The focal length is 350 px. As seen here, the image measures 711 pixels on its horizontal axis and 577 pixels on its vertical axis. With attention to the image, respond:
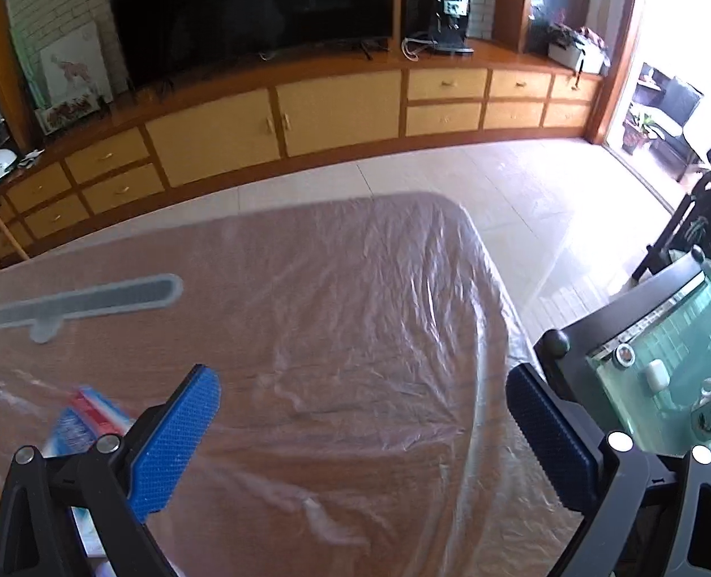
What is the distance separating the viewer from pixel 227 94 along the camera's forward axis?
3.852 feet

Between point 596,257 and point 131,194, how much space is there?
2.103 m

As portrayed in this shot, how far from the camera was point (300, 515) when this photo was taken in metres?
0.137

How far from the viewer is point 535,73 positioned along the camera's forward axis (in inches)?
55.32

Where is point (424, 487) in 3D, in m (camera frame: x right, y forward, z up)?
(0.032, 0.143, -0.095)

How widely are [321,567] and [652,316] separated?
646 millimetres

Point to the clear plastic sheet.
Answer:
[383, 255]

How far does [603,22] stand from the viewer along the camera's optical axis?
1.223 meters

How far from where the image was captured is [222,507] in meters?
0.138

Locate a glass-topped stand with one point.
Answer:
(694,363)

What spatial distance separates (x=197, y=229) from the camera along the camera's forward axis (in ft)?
0.819

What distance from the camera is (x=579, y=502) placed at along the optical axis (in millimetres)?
57

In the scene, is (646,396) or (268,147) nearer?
(646,396)

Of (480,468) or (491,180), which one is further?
(491,180)

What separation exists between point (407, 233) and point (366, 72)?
4.400 ft

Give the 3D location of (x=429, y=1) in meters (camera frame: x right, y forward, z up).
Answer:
(0.336, 1.196, 1.336)

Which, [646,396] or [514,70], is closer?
[646,396]

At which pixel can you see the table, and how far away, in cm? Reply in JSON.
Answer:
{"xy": [338, 323], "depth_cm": 19.9}

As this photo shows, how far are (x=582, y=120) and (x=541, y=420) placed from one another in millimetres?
2423

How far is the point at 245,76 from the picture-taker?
1225 millimetres
